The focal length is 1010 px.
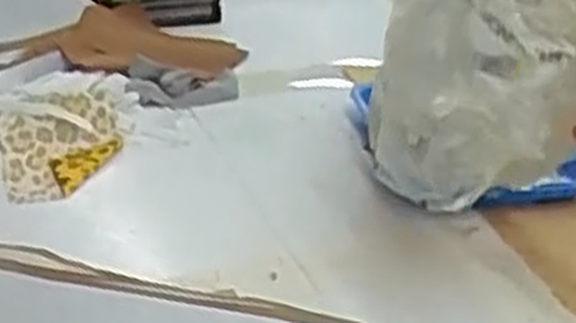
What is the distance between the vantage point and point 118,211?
3.387 feet

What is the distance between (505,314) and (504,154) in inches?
5.59

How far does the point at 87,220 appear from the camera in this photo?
101.1 centimetres

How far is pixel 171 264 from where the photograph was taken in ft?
3.220

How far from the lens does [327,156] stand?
1.128 metres

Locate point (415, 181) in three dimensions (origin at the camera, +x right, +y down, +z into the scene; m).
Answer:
(0.118, 0.019, 0.940)

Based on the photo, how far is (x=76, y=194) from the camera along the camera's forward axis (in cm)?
102.5

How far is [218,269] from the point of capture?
962 millimetres

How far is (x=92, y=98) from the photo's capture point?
1156 millimetres

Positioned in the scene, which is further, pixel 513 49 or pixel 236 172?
pixel 236 172

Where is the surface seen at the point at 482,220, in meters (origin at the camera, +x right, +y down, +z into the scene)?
(0.189, 0.057, 0.986)

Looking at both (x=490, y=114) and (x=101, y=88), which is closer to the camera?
(x=490, y=114)

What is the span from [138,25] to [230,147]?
0.289 m

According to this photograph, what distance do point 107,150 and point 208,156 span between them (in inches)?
4.93

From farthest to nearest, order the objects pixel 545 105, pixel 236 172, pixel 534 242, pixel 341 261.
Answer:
pixel 236 172, pixel 534 242, pixel 341 261, pixel 545 105

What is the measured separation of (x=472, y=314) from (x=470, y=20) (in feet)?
0.843

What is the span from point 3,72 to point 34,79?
0.130ft

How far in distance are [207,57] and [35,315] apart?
589 mm

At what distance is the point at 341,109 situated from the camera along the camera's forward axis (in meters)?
1.251

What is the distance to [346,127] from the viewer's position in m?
1.180

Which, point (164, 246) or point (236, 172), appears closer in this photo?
point (164, 246)

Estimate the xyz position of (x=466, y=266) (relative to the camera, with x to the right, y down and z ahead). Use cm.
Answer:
(16.6, 9.8, 94.1)

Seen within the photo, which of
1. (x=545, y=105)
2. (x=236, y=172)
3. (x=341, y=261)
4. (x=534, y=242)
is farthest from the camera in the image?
(x=236, y=172)
